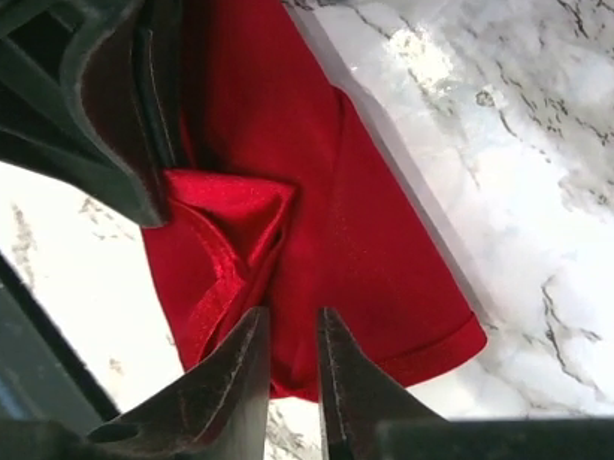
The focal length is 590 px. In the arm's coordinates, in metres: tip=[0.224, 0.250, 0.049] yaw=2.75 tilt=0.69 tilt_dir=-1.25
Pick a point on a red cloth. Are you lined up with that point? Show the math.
Red cloth: pixel (298, 226)
Spot straight below the gripper: (333, 287)
Offset right in the image ≈ -0.012 m
Offset up in the image ≈ 0.017 m
Image right, in the arm's axes = (cos(yaw), sin(yaw)) = (cos(2.75), sin(2.75)) = (-0.924, 0.382)
Image up, in the arm's axes = (-sin(yaw), cos(yaw)) = (-0.382, -0.924)
Move = offset right × image right + offset up × image up = -0.012 × (-0.924, 0.382) + 0.017 × (-0.382, -0.924) = (0.005, -0.020) m
Target = tip + move = (0.224, 0.250) + (0.005, -0.020) = (0.229, 0.230) m
Distance to move = √(0.005² + (-0.020)²) = 0.021 m
Lined up (within 0.02 m)? 0.021 ≥ 0.02, so no
